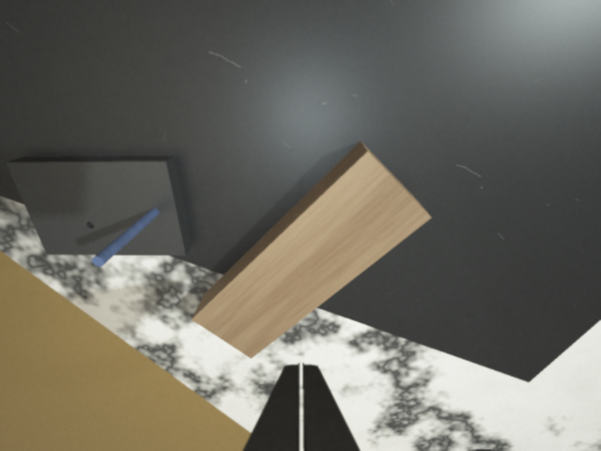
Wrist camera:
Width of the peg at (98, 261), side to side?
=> approx. 0.6 cm
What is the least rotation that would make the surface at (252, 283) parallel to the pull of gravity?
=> approx. 90 degrees
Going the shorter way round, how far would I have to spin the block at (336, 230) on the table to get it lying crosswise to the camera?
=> approx. 47 degrees
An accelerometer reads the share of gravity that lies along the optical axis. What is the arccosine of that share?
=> approx. 26 degrees
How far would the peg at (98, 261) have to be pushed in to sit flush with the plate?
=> approx. 6.1 cm
